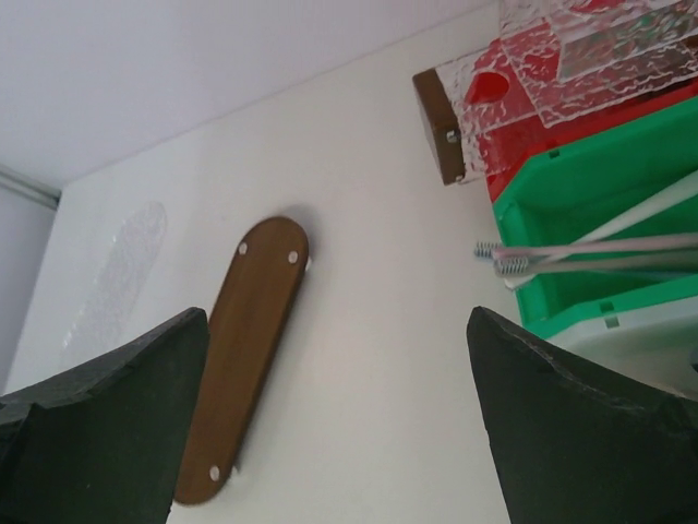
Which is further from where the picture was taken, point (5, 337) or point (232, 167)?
point (5, 337)

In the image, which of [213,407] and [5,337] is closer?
[213,407]

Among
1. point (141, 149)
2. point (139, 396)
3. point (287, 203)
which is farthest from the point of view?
point (141, 149)

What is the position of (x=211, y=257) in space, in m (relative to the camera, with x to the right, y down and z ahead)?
(-0.176, -0.006, 0.598)

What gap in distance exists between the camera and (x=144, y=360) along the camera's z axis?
10.0cm

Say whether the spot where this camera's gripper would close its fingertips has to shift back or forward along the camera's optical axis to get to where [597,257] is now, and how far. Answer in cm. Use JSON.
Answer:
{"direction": "forward", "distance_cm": 17.6}

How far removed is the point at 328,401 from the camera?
0.440m

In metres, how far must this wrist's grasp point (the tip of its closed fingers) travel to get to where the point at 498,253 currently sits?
0.211

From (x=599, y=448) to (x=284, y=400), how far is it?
0.418 metres

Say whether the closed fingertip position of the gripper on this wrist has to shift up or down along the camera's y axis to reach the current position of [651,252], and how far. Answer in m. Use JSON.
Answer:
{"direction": "up", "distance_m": 0.023}

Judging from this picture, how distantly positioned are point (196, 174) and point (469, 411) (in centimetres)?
50.3

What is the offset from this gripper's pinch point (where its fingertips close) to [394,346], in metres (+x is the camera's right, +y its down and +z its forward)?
(0.044, 0.059, 0.275)

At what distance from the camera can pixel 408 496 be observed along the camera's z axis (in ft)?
1.228

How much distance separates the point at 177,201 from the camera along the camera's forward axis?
2.225 ft

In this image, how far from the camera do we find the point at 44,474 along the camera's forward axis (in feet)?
0.215

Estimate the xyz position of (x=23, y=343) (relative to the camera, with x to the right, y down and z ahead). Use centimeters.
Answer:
(-54.3, 13.5, 76.9)

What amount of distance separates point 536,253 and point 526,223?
4.5 centimetres

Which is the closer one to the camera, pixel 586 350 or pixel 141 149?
pixel 586 350

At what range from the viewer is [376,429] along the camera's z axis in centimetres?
40.7

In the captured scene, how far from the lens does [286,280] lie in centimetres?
48.4

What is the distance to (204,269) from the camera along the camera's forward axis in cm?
59.6

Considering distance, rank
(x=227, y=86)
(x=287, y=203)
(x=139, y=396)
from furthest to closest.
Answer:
(x=227, y=86) → (x=287, y=203) → (x=139, y=396)

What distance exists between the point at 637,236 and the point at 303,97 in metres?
0.425

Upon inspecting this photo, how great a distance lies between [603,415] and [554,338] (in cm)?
25.1

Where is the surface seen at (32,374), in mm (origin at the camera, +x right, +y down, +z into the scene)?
(-495, 176, 721)

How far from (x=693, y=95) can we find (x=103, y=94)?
68.4 centimetres

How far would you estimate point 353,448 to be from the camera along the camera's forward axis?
0.412 metres
